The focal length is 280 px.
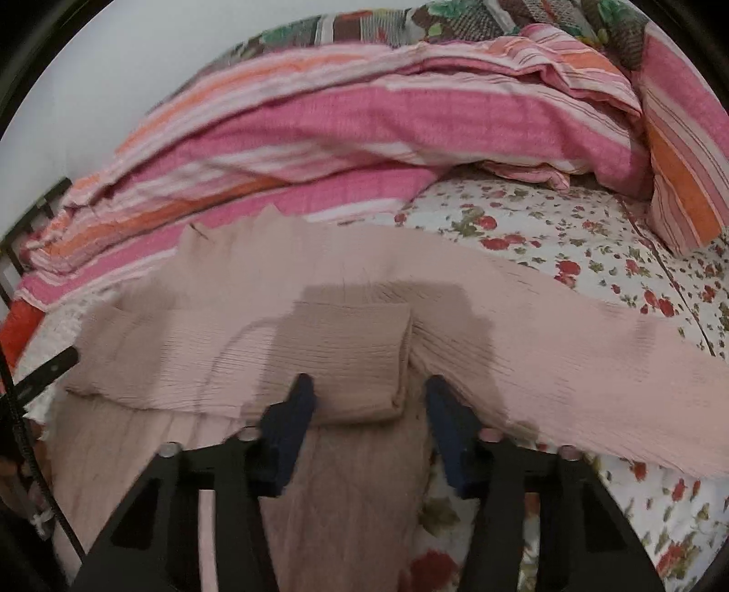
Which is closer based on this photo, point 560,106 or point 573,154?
point 560,106

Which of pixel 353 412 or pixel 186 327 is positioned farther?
pixel 186 327

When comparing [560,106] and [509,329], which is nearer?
[509,329]

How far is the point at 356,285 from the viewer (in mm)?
186

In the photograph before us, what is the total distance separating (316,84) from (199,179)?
0.628 ft

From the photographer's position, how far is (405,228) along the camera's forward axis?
8.98 inches

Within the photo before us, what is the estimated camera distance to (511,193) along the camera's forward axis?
26.1 centimetres

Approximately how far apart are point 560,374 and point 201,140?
41.6 centimetres

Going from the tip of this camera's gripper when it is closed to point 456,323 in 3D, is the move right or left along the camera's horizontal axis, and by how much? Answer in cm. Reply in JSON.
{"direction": "right", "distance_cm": 4.6}

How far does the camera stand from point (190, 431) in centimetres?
12.2

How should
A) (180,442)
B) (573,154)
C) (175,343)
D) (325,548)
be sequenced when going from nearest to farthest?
(325,548) < (180,442) < (175,343) < (573,154)

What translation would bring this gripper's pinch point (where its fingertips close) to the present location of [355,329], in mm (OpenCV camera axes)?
(-9, -27, 17)

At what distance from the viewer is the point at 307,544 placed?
79 mm

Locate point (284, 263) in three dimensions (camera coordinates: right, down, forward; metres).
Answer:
(-0.069, -0.037, 0.215)

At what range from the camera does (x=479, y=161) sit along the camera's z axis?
27.2cm

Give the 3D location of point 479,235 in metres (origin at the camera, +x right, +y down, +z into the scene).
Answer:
(0.090, -0.062, 0.213)

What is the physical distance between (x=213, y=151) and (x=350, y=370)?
12.48 inches

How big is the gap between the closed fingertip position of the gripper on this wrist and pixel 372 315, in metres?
0.04

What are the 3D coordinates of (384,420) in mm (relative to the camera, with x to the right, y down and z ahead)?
(6, 47, 113)

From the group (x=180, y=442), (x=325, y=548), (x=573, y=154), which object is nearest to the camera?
(x=325, y=548)

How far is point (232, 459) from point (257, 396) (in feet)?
0.22

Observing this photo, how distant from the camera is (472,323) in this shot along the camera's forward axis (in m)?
0.15

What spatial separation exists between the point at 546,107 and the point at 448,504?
13.33 inches

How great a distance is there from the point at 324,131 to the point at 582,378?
296 millimetres

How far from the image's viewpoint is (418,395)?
0.12 metres

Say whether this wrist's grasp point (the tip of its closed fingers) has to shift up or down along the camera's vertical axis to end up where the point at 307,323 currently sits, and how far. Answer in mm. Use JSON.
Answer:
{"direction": "up", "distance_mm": 29}

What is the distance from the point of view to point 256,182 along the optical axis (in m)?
0.30
